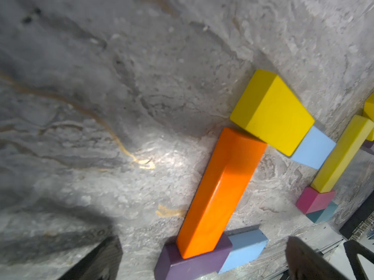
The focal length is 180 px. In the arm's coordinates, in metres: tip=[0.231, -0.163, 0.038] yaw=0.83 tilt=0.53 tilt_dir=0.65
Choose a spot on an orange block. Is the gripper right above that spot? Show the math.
Orange block: pixel (220, 190)
Spot straight below the gripper: (180, 207)
Gap right in the image: about 0.023 m
Gap up in the image: about 0.015 m
Image right, in the arm's axes = (cos(yaw), sin(yaw)) = (cos(0.83), sin(0.83)) = (0.675, 0.738)
Image up, in the arm's axes = (-sin(yaw), cos(yaw)) = (-0.738, 0.675)
Move = gap right * image right + gap up * image up = 0.023 * (0.675, 0.738) + 0.015 * (-0.738, 0.675) = (0.004, 0.027) m
Goal = tip + move = (0.231, -0.163) + (0.004, 0.027) = (0.235, -0.136) m
Distance to move = sqrt(0.004^2 + 0.027^2) = 0.027 m
Lined up (within 0.02 m)? 0.027 >= 0.02, so no
